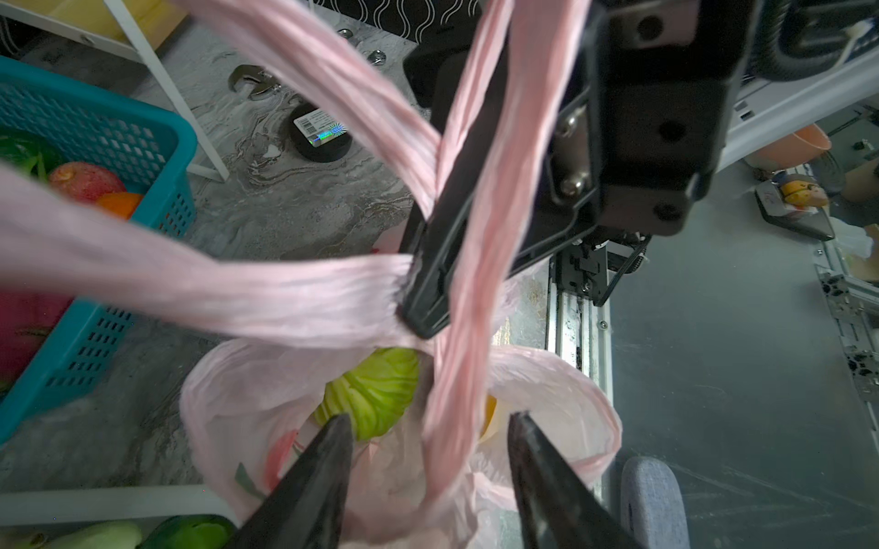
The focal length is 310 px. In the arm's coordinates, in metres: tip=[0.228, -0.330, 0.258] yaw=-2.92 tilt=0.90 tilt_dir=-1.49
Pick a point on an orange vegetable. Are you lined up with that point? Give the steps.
Orange vegetable: pixel (120, 202)
Spot straight below the gripper: (385, 415)
Offset right in the image ≈ -0.247 m
Offset up in the image ≈ 0.162 m
Image right, in the arm's axes = (cos(yaw), sin(yaw)) = (cos(-2.92), sin(-2.92)) = (-0.976, -0.220)
Image up, in the arm's axes = (-sin(yaw), cos(yaw)) = (0.220, -0.976)
Move = offset right * image right + offset up * image up = -0.247 * (-0.976, -0.220) + 0.162 * (0.220, -0.976) = (0.277, -0.104) m
Goal = tip + move = (0.228, -0.330) + (0.277, -0.104) = (0.505, -0.434) m
Length of the move = sqrt(0.277^2 + (-0.104)^2) = 0.296 m
Lined up (within 0.02 m)? 0.296 >= 0.02, so no
